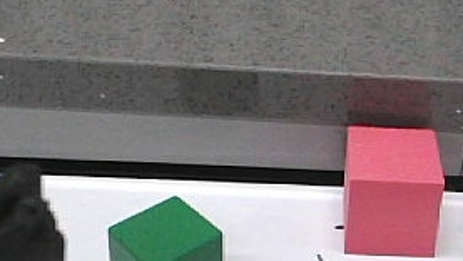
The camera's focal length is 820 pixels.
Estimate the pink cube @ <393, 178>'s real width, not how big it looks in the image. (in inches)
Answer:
About 2.4 inches.
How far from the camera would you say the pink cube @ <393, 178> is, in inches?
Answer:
About 20.0 inches.
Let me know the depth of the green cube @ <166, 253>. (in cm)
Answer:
About 45.4 centimeters.
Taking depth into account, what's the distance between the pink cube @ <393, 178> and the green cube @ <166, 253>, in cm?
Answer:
About 14.4 centimeters.
